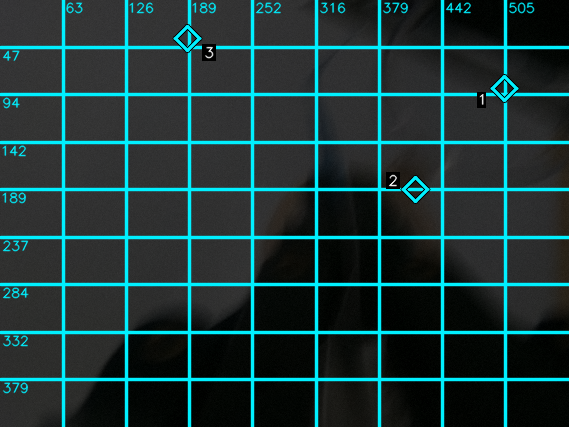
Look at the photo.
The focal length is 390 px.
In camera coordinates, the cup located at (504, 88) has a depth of 14.0 centimetres.
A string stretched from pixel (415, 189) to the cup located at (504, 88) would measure 5.6 centimetres.
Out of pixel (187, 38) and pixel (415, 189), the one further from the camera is pixel (187, 38).
